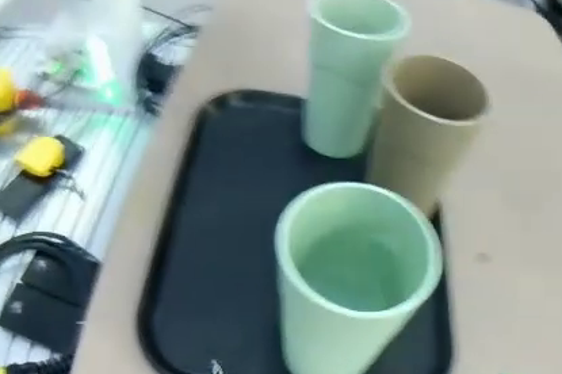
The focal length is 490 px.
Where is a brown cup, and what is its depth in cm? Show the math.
Pixel: (425, 136)
Endpoints: (382, 106), (465, 152)
Span in the image = √((465 - 382)² + (152 - 106)²) = 95 px
True span ≈ 7.2 cm
Distance from the camera = focal length × true span / span in the image = 490 × 7.2 / 95 = 37.1 cm
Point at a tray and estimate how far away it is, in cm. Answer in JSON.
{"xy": [209, 298], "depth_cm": 40.0}
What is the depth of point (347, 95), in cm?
42.9
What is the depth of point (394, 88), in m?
0.379
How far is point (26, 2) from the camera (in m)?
1.983
